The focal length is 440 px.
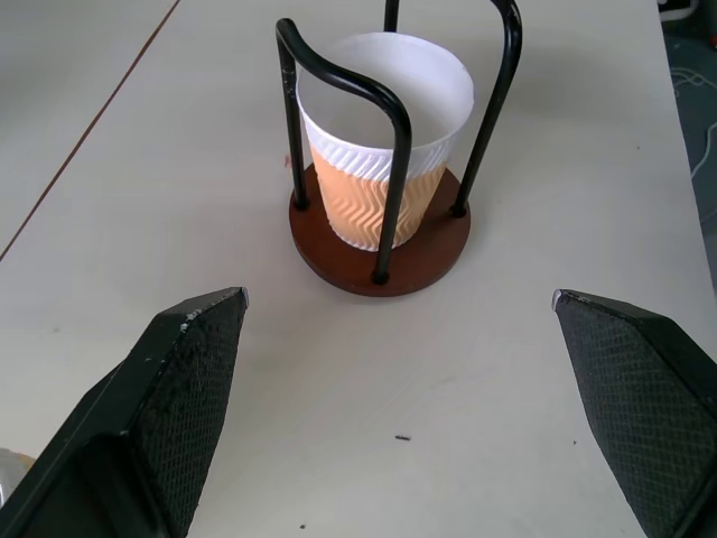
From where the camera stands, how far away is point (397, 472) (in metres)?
0.194

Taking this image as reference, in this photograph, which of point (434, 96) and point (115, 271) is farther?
point (115, 271)

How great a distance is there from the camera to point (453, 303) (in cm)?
23.2

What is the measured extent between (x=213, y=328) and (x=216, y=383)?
0.010 meters

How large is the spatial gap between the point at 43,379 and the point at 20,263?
7.0 centimetres

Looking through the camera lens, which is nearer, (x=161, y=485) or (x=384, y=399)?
(x=161, y=485)

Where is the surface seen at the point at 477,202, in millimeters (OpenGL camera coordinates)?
(71, 40, -260)

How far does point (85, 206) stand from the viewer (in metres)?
0.253

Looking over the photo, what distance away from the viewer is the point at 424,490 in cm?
19.1

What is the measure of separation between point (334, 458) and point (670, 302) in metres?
0.194

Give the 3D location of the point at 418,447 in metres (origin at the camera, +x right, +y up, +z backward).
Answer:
(0.027, -0.080, -0.199)

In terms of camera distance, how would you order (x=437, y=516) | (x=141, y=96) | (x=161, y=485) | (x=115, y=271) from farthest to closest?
(x=141, y=96)
(x=115, y=271)
(x=437, y=516)
(x=161, y=485)

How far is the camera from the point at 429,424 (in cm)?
20.3

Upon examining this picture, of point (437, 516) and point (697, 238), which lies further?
point (697, 238)

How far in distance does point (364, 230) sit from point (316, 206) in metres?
0.046

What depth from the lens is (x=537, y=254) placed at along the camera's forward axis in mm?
245

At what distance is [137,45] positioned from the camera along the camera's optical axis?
12.59 inches

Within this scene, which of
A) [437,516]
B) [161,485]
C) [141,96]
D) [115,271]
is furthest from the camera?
[141,96]

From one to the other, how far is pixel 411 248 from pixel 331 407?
0.091m

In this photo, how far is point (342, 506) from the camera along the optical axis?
18.7 centimetres

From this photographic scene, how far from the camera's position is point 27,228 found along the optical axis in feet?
0.805

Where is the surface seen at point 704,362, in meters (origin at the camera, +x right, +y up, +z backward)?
(0.052, -0.014, -0.066)

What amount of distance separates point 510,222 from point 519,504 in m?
0.146
